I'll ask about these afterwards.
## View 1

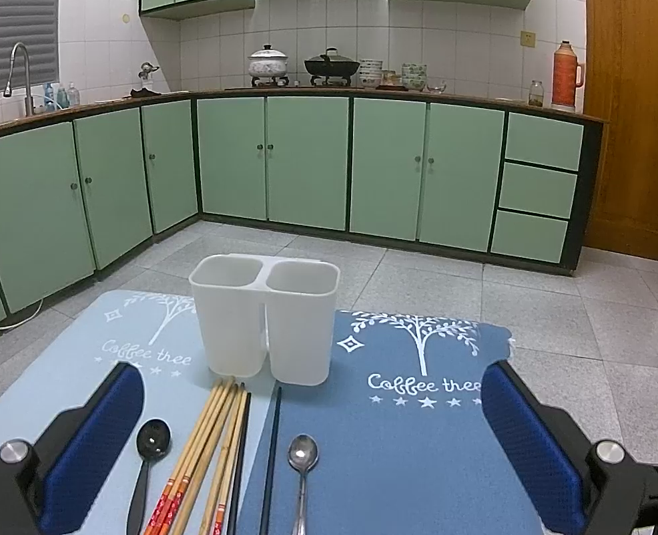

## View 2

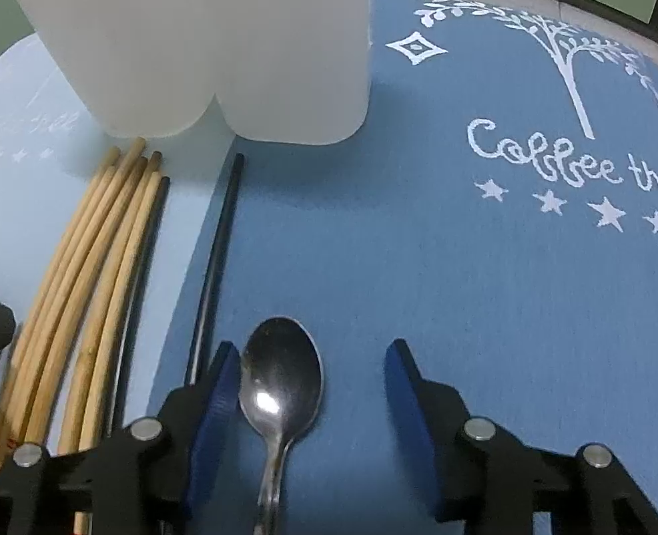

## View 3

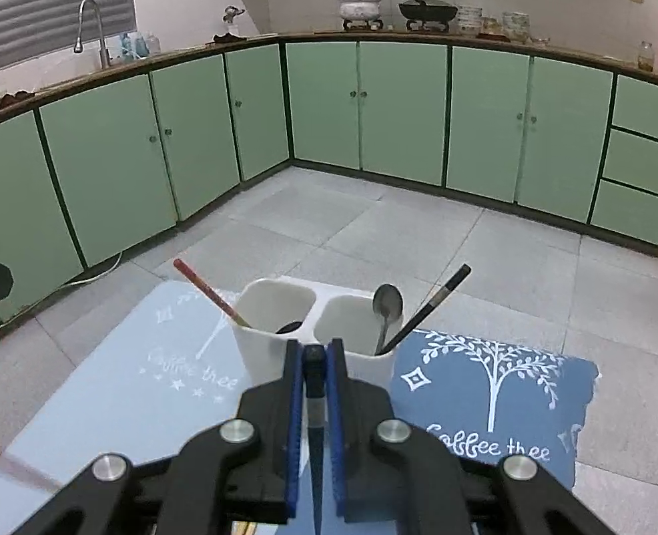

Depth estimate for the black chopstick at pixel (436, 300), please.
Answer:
0.9 feet.
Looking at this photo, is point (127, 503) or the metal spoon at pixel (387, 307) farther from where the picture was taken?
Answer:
The metal spoon at pixel (387, 307).
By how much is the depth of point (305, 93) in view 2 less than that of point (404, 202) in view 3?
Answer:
5.9 feet.
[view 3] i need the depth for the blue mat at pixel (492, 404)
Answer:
1.3 feet.
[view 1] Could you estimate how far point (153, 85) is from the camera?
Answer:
8.0 feet.
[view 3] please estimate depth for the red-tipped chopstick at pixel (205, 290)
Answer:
1.0 feet.
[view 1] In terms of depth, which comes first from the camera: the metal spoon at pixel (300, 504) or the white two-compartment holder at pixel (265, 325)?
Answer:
The metal spoon.
